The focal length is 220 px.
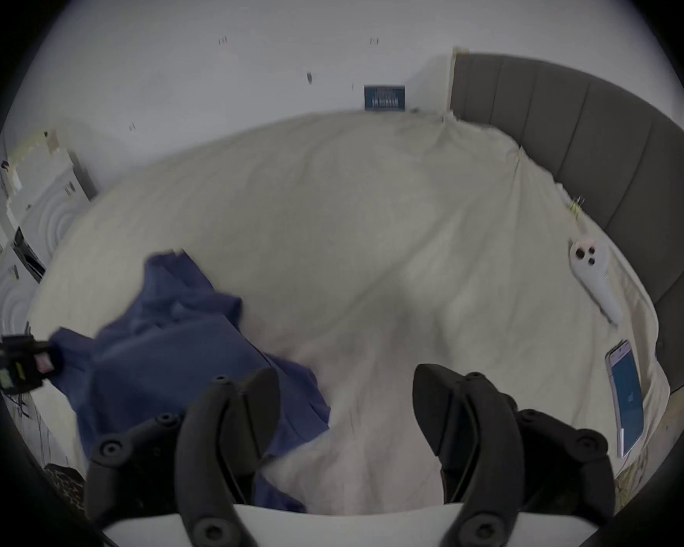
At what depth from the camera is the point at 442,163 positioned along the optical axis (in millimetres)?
343

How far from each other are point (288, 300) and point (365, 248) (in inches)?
3.89

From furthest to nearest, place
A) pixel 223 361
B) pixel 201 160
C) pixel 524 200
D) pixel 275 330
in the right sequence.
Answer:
pixel 201 160 → pixel 524 200 → pixel 275 330 → pixel 223 361

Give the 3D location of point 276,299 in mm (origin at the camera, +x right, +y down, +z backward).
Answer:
(-65, 26, -211)

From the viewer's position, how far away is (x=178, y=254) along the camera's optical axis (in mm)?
259

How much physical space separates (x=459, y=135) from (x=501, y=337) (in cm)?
53.8

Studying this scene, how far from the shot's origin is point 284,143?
1.644 feet

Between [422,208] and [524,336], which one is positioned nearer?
[524,336]

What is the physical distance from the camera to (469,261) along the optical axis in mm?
209

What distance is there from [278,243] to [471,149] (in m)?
0.459

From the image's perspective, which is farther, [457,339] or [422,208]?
[422,208]

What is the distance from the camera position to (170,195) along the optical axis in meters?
0.403

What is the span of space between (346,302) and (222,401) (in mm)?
148

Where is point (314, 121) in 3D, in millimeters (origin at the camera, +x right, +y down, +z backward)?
(-102, -536, -651)

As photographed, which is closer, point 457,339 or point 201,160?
point 457,339

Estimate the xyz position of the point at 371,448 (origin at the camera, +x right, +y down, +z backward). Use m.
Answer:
(0.020, 0.129, -0.126)

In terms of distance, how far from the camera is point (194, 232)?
29.4 centimetres

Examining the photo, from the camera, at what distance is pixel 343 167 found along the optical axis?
14.24 inches

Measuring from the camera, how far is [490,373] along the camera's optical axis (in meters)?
0.144

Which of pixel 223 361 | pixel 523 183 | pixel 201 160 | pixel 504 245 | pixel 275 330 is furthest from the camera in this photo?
pixel 201 160

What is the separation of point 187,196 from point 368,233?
1.337 feet

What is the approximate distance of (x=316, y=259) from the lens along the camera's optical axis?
0.776ft

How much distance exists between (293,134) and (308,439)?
69.2 centimetres
